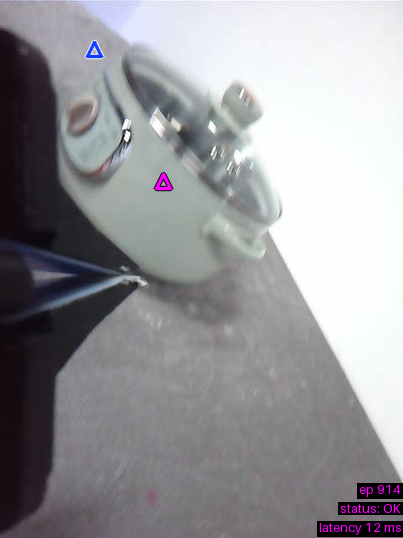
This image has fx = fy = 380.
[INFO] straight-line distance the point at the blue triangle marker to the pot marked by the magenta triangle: 54.1 centimetres
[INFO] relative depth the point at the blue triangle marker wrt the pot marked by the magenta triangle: 38.3 centimetres
